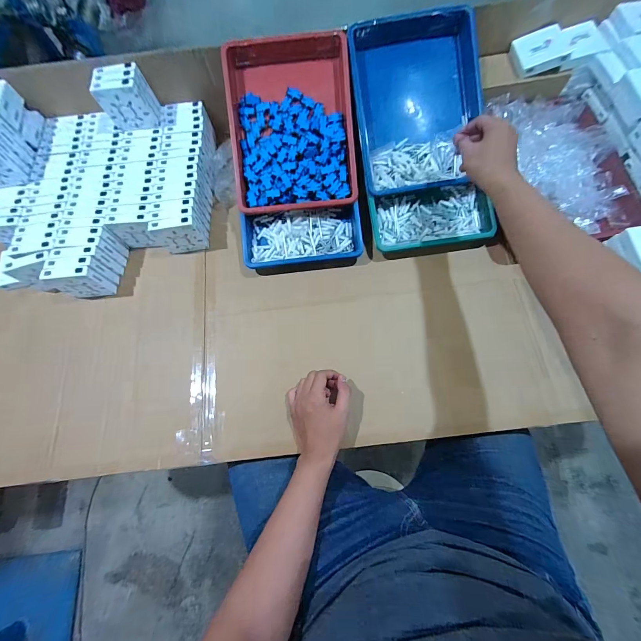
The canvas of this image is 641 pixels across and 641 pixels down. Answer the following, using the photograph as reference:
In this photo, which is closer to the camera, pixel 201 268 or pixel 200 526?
pixel 201 268

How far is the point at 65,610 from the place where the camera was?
3.682 feet

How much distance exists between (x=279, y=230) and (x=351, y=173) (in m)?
0.18

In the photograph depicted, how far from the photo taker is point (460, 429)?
516 mm

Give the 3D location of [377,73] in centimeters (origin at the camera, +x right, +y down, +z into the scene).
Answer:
(11.3, -48.6, 60.3)

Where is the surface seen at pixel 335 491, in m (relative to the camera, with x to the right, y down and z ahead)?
(0.025, 0.270, 0.485)

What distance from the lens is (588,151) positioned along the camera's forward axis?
59.2 cm

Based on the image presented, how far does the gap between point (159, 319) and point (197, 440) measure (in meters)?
0.26

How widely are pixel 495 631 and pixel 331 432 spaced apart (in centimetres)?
27.3

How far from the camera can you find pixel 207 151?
26.28 inches

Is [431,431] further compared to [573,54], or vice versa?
[573,54]

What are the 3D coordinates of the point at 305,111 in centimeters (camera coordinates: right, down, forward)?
(-3.0, -41.2, 60.2)

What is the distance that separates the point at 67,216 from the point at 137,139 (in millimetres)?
217

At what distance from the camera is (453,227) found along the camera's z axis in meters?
0.62

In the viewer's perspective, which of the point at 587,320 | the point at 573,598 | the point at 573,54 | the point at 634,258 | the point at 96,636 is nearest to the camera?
the point at 587,320

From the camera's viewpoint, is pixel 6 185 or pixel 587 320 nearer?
pixel 587 320

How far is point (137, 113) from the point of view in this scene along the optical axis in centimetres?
62.7

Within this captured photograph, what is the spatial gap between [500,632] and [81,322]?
2.517 feet

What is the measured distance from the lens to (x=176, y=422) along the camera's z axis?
55.0 cm

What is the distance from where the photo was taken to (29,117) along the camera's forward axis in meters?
0.65

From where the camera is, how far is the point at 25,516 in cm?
118.8

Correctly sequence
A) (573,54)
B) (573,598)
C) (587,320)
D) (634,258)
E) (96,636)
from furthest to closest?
(96,636) → (573,54) → (634,258) → (573,598) → (587,320)

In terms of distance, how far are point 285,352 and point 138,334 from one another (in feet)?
0.99
